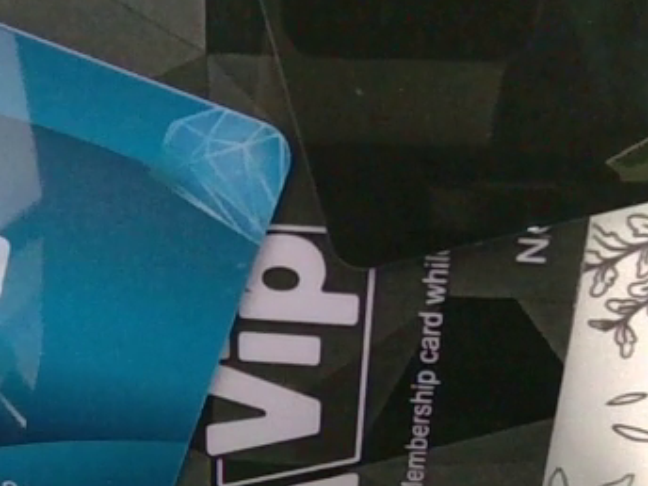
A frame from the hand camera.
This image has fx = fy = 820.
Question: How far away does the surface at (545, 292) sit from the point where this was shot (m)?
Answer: 0.077

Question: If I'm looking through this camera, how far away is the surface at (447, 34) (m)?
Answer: 0.070

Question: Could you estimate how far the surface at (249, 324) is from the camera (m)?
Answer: 0.079

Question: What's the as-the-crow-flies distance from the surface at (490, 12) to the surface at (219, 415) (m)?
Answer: 0.046

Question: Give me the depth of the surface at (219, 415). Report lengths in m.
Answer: 0.083

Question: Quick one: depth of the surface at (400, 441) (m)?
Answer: 0.083

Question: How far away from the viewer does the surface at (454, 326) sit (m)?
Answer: 0.079

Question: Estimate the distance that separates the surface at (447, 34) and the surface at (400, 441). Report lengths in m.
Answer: 0.040

